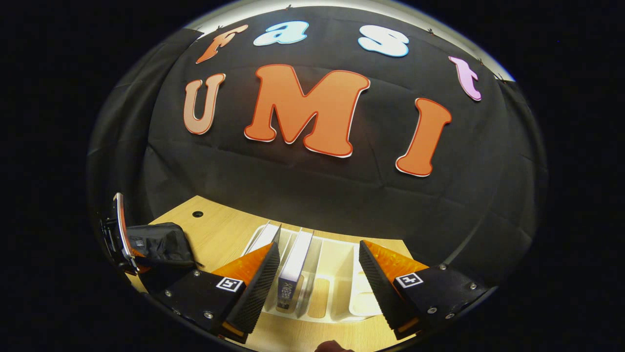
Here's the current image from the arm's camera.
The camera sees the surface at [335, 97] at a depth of 38.1 centimetres.
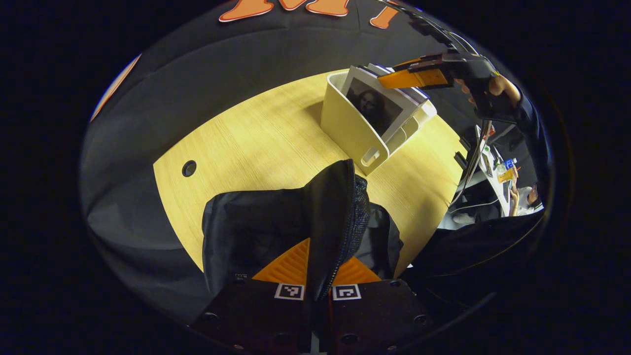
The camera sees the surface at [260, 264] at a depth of 26.9 centimetres.
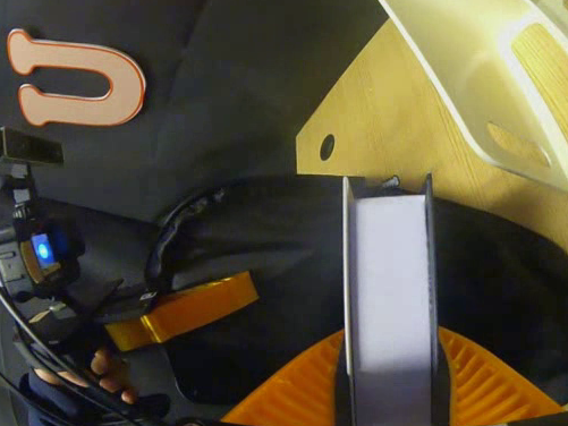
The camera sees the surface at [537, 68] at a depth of 25.9 centimetres.
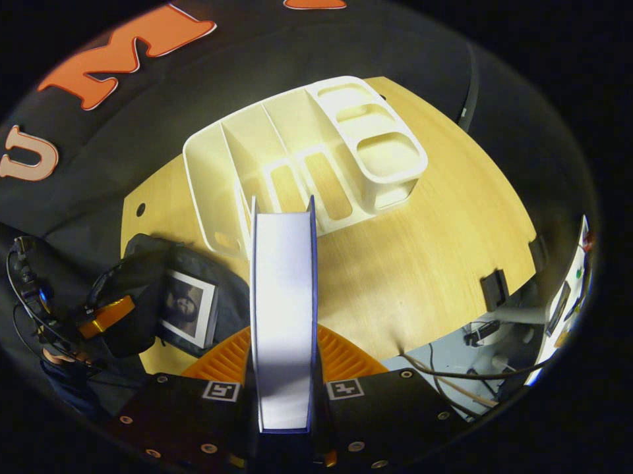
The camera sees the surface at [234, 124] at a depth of 29.8 centimetres.
